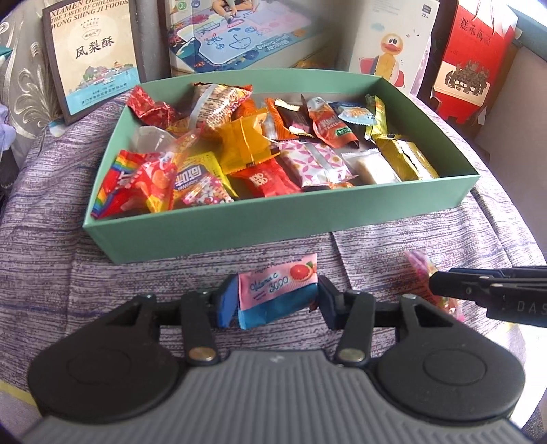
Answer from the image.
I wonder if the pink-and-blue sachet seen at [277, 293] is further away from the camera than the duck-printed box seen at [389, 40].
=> no
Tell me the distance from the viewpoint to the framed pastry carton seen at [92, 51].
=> About 265 mm from the camera.
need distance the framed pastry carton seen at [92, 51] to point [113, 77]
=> 69 mm
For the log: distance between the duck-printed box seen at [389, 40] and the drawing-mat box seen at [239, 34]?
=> Around 255 mm, point to point.
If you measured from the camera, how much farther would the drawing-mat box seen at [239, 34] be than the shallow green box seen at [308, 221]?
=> The drawing-mat box seen at [239, 34] sits 149 mm further back.
